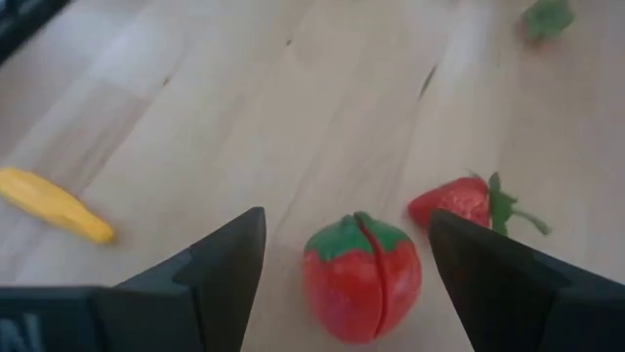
Query: 80 millimeters wide hole, the large red strawberry at <361, 279> pass or not
[A] Yes [B] No
Result: [A]
Query: Distance, the smaller strawberry at <468, 204> to the large red strawberry at <361, 279>?
[A] 110 millimeters [B] 190 millimeters [C] 36 millimeters [D] 63 millimeters
Result: [D]
Query: For my depth test, please say which of the large red strawberry at <361, 279> and the smaller strawberry at <468, 204> is the farther object.
[A] the smaller strawberry [B] the large red strawberry
Result: [A]
